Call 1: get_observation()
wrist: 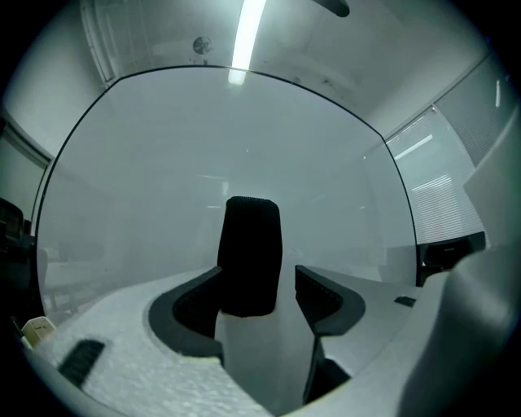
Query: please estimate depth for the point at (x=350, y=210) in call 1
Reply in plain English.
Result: Close to 18.7 cm.
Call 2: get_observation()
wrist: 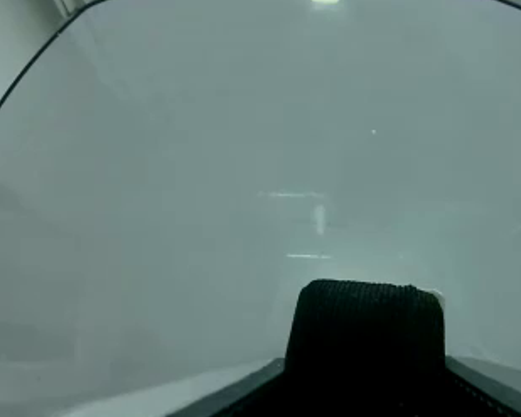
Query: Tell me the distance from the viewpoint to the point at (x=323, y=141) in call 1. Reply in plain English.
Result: The point at (x=323, y=141) in call 1 sits about 22.0 cm away.
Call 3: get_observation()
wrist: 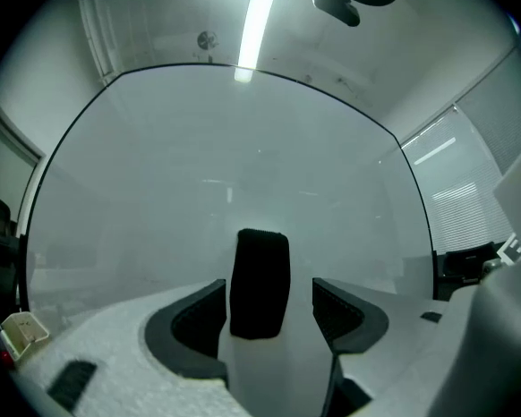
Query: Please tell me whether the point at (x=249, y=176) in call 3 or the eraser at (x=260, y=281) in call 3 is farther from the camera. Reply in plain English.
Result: The point at (x=249, y=176) in call 3 is more distant.
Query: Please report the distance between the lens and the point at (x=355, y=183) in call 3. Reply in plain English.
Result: The point at (x=355, y=183) in call 3 sits about 22.6 cm away.
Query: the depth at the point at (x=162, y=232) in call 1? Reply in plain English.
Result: Its depth is about 10.6 cm.
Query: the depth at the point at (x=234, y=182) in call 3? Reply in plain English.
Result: About 17.1 cm.
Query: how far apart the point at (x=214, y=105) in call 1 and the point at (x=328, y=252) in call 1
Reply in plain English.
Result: It's about 29.8 cm.
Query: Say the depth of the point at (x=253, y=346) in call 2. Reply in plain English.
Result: Roughly 10.0 cm.
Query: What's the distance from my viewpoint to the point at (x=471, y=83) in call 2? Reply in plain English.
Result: It's about 14.2 cm away.
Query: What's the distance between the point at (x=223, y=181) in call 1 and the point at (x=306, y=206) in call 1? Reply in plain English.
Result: Straight line: 11.2 cm.
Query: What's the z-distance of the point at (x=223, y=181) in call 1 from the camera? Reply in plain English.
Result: Maybe 13.9 cm.
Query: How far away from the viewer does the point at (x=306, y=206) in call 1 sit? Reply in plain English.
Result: 16.1 cm, roughly.
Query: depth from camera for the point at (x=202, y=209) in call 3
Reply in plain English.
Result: The camera is 15.2 cm from the point at (x=202, y=209) in call 3.
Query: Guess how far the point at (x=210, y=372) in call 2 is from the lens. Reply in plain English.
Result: Somewhere near 10.0 cm.
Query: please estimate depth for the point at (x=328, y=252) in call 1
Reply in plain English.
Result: That's 15.2 cm.
